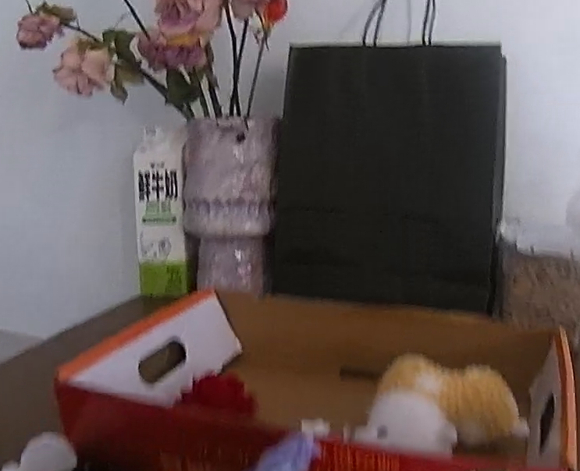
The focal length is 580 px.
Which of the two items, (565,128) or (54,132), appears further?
(54,132)

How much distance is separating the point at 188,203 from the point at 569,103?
48.7 cm

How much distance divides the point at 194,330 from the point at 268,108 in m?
0.388

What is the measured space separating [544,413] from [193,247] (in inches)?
21.29

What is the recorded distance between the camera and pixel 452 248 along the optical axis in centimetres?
61.0

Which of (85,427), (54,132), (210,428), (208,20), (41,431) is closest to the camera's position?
(210,428)

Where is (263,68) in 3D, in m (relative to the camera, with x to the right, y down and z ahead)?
(-0.041, -0.235, 0.790)

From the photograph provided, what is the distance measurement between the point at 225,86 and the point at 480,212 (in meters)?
0.359

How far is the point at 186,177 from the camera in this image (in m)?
0.776

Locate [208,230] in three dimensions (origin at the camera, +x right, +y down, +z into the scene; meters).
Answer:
(-0.101, -0.008, 0.723)

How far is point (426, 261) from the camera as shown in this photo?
2.055ft

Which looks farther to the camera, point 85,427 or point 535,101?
point 535,101

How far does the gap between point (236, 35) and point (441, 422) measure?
1.636ft

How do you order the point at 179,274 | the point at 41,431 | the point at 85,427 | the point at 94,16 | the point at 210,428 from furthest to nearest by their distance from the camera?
the point at 94,16 > the point at 179,274 > the point at 41,431 > the point at 85,427 > the point at 210,428

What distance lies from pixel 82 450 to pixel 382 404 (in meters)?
0.211

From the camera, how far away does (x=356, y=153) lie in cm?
65.2

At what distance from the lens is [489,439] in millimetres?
372

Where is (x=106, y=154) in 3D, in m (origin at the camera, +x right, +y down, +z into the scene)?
(-0.306, -0.145, 0.936)

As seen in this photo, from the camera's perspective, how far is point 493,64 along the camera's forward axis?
55.5 cm

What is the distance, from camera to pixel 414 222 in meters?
0.628

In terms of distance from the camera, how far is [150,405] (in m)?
0.328

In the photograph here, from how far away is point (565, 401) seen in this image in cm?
31.8

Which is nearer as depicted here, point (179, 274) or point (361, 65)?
point (361, 65)
